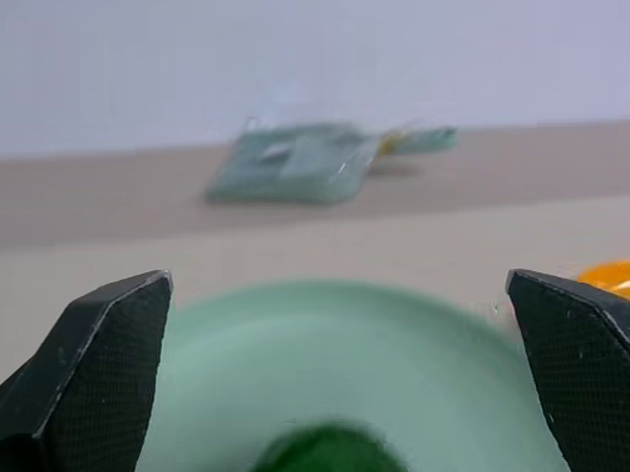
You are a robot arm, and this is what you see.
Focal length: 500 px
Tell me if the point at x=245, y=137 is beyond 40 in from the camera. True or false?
false
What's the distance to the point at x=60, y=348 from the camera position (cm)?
6.5 cm
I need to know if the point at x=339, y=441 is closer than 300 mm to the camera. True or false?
true
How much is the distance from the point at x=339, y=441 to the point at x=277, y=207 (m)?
0.264 m
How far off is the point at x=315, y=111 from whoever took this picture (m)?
0.541 m
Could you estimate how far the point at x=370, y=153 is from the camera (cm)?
43.9 cm
